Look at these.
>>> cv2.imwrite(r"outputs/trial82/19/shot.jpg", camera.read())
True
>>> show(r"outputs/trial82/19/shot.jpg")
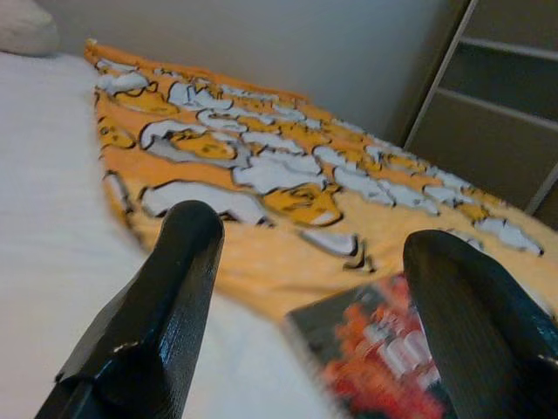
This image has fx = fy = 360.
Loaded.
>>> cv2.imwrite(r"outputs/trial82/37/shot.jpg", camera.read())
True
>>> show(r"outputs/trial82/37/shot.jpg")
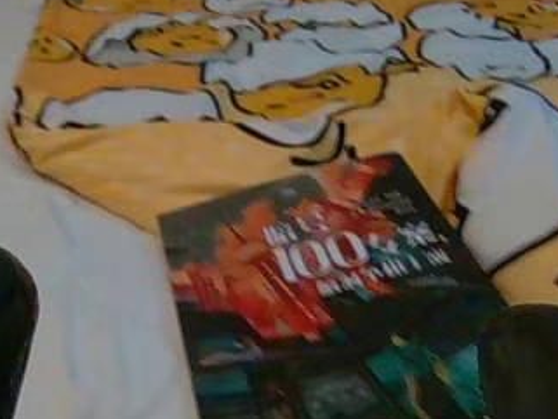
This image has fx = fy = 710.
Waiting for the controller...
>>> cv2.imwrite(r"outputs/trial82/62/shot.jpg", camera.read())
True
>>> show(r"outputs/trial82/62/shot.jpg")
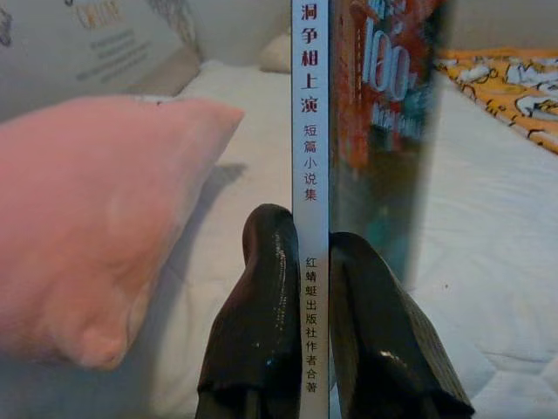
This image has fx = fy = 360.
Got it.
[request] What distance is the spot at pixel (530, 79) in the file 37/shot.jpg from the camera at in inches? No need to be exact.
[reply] 24 inches.
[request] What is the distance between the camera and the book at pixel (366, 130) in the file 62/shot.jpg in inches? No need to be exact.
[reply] 5 inches.
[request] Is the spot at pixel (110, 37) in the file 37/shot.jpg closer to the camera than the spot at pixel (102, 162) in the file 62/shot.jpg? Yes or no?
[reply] No.
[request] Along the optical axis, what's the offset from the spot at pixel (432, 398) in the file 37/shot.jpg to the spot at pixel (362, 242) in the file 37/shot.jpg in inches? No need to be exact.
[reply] 3 inches.
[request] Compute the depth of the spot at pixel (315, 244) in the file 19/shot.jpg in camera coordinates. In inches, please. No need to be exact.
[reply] 15 inches.
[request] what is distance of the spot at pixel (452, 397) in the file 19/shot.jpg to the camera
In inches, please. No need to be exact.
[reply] 3 inches.
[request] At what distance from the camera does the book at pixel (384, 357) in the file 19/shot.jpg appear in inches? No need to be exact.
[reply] 11 inches.
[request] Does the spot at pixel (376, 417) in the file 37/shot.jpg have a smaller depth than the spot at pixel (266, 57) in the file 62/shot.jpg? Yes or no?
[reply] Yes.
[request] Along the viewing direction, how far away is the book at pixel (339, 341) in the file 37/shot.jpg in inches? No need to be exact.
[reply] 12 inches.
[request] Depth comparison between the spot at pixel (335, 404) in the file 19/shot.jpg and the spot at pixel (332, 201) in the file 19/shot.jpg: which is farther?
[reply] The spot at pixel (332, 201) in the file 19/shot.jpg.
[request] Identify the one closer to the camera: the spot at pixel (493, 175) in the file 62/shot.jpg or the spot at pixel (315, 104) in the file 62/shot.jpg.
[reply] The spot at pixel (315, 104) in the file 62/shot.jpg.
